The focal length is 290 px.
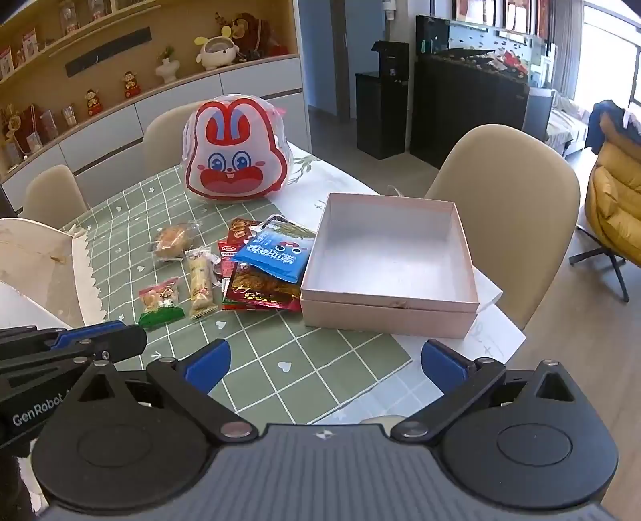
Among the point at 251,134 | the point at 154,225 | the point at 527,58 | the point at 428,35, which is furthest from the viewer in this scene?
the point at 428,35

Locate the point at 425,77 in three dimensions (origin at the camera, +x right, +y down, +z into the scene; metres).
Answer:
(0.772, -1.470, 1.833)

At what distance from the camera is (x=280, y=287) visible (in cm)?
37.8

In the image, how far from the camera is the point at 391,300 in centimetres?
30.6

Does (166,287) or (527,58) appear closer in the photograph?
(166,287)

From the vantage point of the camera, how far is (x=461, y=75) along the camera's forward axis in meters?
1.555

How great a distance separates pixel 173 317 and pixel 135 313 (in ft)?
0.259

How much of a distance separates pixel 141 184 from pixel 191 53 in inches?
42.26

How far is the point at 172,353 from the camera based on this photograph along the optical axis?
33.9cm

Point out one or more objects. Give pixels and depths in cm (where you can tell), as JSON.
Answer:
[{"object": "blue packet", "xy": [275, 255], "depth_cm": 38.4}, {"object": "empty pink box", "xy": [385, 313], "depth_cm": 32.1}, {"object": "rabbit-face bag", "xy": [236, 154], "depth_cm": 49.6}, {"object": "green-edged packet", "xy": [159, 303], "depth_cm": 37.8}, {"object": "long yellow bar", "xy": [199, 281], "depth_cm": 39.5}, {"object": "white paper bag", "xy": [40, 265]}]

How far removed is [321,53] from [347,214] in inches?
126.83

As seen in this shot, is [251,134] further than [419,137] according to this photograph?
No

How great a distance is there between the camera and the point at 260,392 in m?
0.304

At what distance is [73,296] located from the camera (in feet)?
1.356

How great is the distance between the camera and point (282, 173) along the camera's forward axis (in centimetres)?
53.6

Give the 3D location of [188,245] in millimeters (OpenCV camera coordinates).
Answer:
(-231, -44, 474)

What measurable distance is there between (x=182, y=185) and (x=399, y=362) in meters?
0.620

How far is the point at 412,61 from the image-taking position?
1818 millimetres
